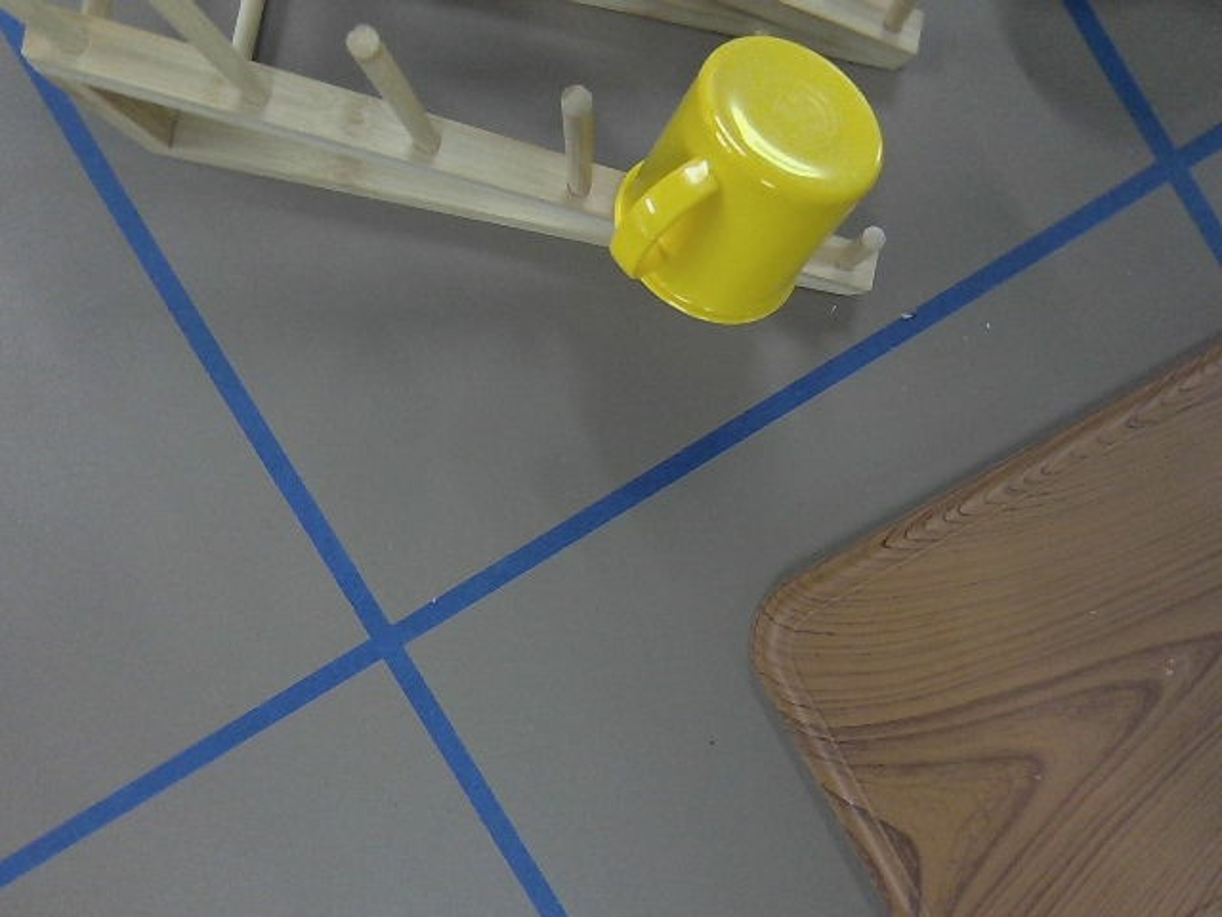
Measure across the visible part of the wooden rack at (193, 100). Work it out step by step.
Actual span ≈ 18.4 cm
Edges: (26, 40), (592, 156)
Span in pixels = √((592 - 26)² + (156 - 40)²) = 578 px
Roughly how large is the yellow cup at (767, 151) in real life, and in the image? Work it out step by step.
Actual span ≈ 9.3 cm
Edges: (662, 296), (831, 65)
Span in pixels = √((831 - 662)² + (296 - 65)²) = 286 px
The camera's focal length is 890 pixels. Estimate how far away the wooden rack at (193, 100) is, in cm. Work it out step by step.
Depth = focal length · actual span / span in pixels = 890 · 18.4 / 578 = 28.3 cm
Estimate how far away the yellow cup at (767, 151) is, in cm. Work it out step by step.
Depth = focal length · actual span / span in pixels = 890 · 9.3 / 286 = 28.9 cm
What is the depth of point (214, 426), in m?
0.38
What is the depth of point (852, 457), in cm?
38.3
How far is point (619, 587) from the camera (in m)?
0.38
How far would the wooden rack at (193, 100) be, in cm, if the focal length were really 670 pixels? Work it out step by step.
Depth = focal length · actual span / span in pixels = 670 · 18.4 / 578 = 21.3 cm
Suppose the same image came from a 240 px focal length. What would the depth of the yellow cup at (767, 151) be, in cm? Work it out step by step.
Depth = focal length · actual span / span in pixels = 240 · 9.3 / 286 = 7.8 cm
